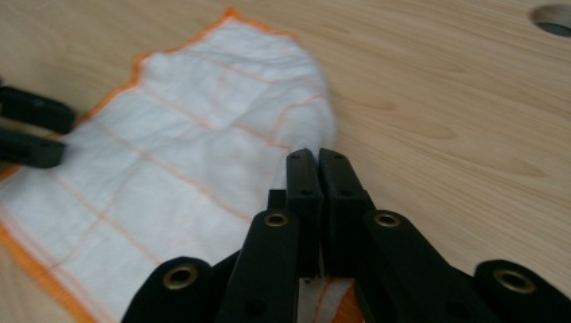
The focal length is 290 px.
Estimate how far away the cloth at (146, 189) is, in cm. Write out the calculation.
Actual size ≈ 22.7 cm
Edges: (39, 282), (304, 52)
Apparent size = √((304 − 39)² + (282 − 52)²) = 351 px
Distance from the camera = focal length × actual size ÷ apparent size = 290 × 22.7 ÷ 351 = 18.8 cm
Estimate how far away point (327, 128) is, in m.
0.175
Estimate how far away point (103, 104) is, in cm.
23.5
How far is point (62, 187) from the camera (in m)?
0.192
